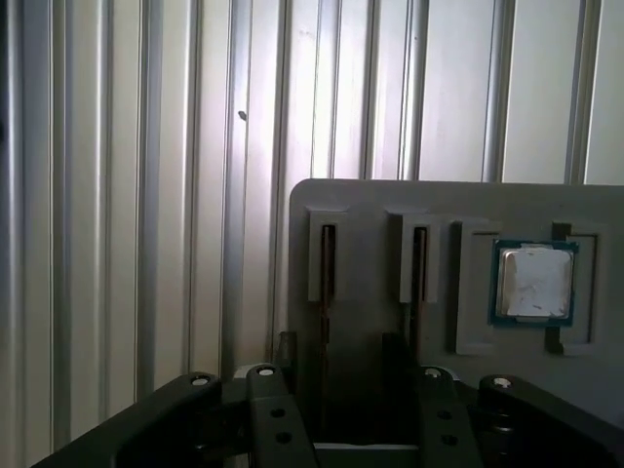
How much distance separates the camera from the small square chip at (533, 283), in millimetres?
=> 163 mm
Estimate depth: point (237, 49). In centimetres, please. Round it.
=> 17 cm
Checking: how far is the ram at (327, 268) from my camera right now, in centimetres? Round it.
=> 16 cm
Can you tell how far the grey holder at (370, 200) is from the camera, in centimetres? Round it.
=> 17 cm
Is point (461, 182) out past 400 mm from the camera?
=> No
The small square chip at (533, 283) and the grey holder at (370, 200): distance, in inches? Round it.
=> 3 in
